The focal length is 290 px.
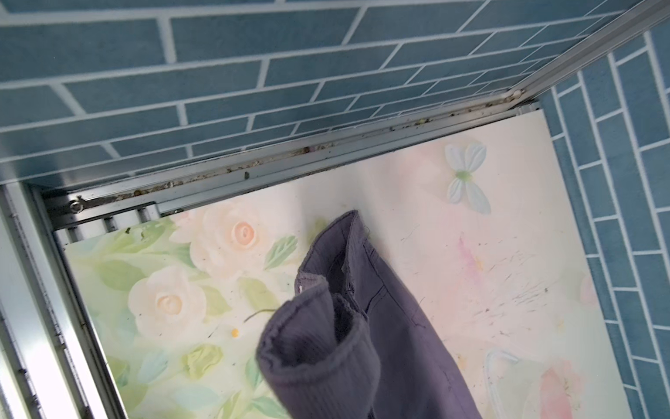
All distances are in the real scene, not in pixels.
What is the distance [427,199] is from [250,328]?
0.285m

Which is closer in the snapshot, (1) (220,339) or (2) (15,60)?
(2) (15,60)

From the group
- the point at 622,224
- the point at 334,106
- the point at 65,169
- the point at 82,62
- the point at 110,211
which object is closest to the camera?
the point at 82,62

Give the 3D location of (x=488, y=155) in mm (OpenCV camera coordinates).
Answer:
(252, -80, 489)

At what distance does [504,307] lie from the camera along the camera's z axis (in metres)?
0.445

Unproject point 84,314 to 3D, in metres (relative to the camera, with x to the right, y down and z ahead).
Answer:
(-0.234, 0.092, 0.266)

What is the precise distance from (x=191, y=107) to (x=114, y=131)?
6.2cm

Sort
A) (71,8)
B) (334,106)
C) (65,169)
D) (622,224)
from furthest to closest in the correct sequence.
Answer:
(622,224) > (334,106) > (65,169) > (71,8)

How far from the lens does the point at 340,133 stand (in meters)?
0.432

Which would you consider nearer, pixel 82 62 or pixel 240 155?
pixel 82 62

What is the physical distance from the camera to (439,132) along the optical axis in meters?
0.470

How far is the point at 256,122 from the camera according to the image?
324 millimetres

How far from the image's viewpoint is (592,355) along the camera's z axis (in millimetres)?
508

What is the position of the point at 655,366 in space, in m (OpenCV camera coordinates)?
(0.539, 0.245, 0.466)

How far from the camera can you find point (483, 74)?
44.8cm

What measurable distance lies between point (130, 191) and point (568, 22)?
0.554 meters

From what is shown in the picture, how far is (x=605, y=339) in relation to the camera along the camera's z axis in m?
0.528

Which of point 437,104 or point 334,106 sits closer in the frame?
point 334,106

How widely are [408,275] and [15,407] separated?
405 mm

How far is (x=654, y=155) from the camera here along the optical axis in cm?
43.4

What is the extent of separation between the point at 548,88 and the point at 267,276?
56.2 centimetres

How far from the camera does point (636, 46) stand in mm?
434

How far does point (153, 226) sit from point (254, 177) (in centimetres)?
11.7
